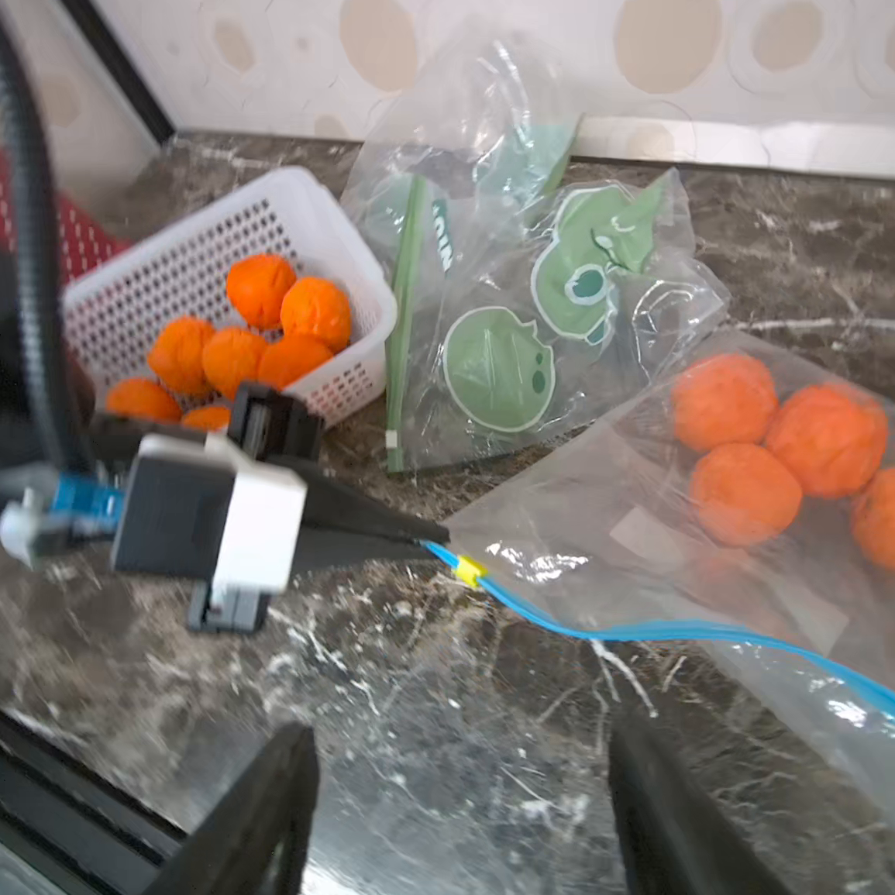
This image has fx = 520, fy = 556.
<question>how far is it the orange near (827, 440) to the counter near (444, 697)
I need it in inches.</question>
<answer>12.4 in.</answer>
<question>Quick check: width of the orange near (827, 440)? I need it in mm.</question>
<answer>71 mm.</answer>
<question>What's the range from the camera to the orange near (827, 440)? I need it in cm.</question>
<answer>35.2 cm.</answer>
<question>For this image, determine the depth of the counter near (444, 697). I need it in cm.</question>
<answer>38.3 cm.</answer>
